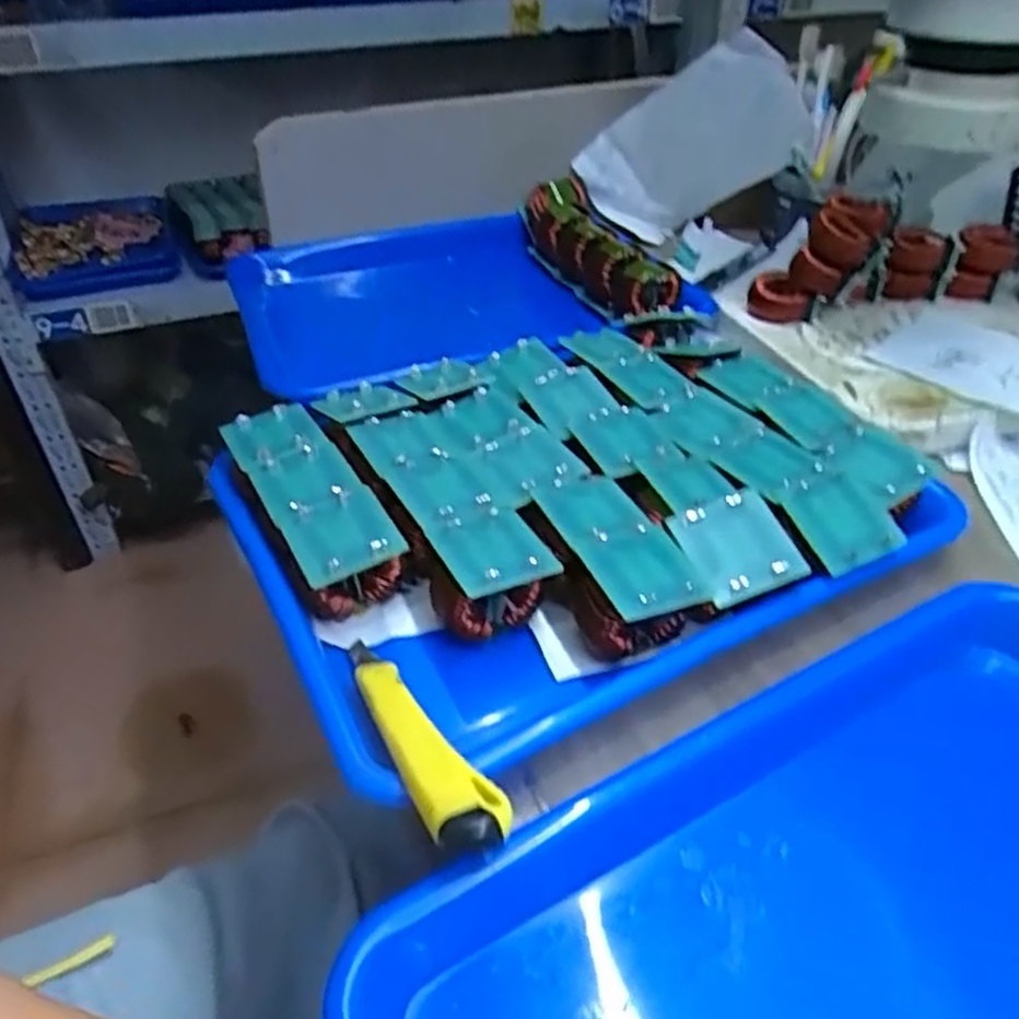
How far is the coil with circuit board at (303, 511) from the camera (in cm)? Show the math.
Edges: (264, 411), (374, 604)
Actual span across the view ≈ 11.0 cm
Apparent span = √((374 - 264)² + (604 - 411)²) = 222 px
Focal length ≈ 790 px
Distance = focal length · actual span / apparent span = 790 · 11.0 / 222 = 39.1 cm
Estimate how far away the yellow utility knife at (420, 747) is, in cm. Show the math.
Edges: (350, 651), (509, 835)
Actual span across the view ≈ 9.2 cm
Apparent span = √((509 - 350)² + (835 - 651)²) = 243 px
Distance = focal length · actual span / apparent span = 790 · 9.2 / 243 = 29.9 cm
